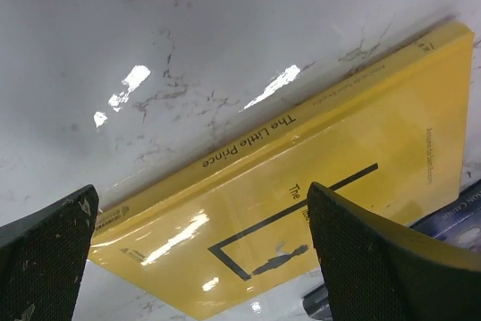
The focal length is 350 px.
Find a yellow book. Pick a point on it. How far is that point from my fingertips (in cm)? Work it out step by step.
Where the fingertips would meet: pixel (200, 192), depth ≈ 14.9 cm
Yellow book: pixel (218, 233), depth ≈ 20.4 cm
Ahead = object depth − fingertip depth = 20.4 − 14.9 = 5.5 cm
Right of the fingertips ≈ 1.0 cm
Down from the fingertips ≈ 3.1 cm
Total distance = √(ahead² + right² + down²) = √(5.5² + 1.0² + 3.1²) = 6.4 cm
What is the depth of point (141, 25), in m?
0.131
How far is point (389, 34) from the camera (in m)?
0.159
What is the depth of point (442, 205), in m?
0.248
